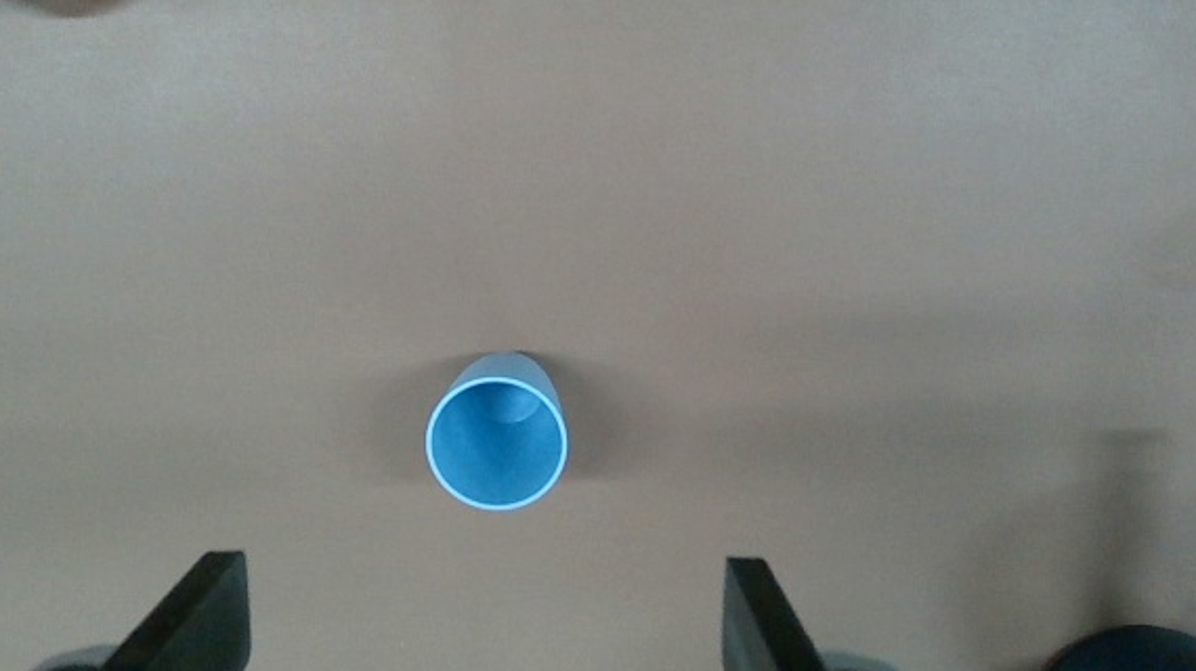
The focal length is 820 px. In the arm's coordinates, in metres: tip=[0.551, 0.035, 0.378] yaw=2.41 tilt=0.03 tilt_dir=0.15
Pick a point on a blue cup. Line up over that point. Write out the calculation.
Blue cup: pixel (496, 437)
Spot straight below the gripper: (536, 291)
Gap right in the picture ≈ -0.028 m
Gap up in the picture ≈ -0.093 m
Picture right, in the arm's axes = (cos(yaw), sin(yaw)) = (cos(2.41), sin(2.41)) = (-0.744, 0.668)
Picture up, in the arm's axes = (-sin(yaw), cos(yaw)) = (-0.668, -0.744)
Move = gap right · picture right + gap up · picture up = -0.028 · (-0.744, 0.668) + (-0.093) · (-0.668, -0.744) = (0.083, 0.050) m
New position = tip + move = (0.551, 0.035) + (0.083, 0.050) = (0.634, 0.085) m
Length of the move = √(0.083² + 0.050²) = 0.097 m
Lined up to begin with (within 0.02 m)? 0.097 ≥ 0.02, so no
